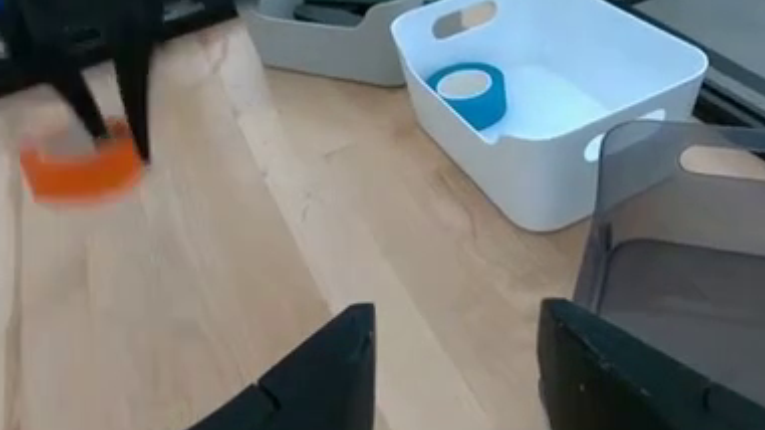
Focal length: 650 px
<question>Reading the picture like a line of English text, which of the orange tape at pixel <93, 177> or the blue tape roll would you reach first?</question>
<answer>the orange tape</answer>
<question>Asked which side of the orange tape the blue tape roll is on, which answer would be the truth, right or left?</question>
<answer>right</answer>
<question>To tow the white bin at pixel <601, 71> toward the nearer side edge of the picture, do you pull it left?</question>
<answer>no</answer>
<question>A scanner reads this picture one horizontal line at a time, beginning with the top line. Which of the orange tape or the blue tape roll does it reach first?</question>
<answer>the blue tape roll</answer>
